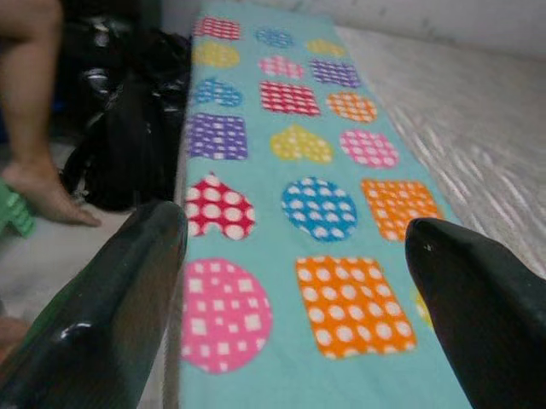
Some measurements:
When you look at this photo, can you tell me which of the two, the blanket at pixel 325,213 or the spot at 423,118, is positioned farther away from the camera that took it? The spot at 423,118, it's more distant.
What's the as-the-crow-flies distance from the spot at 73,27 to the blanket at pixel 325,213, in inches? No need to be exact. Roughly 33 inches.
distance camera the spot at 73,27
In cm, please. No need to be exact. The spot at 73,27 sits about 89 centimeters away.
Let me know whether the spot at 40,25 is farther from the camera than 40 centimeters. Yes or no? yes
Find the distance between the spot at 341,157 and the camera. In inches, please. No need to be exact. It's about 27 inches away.
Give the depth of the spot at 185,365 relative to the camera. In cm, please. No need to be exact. It's 36 centimeters away.
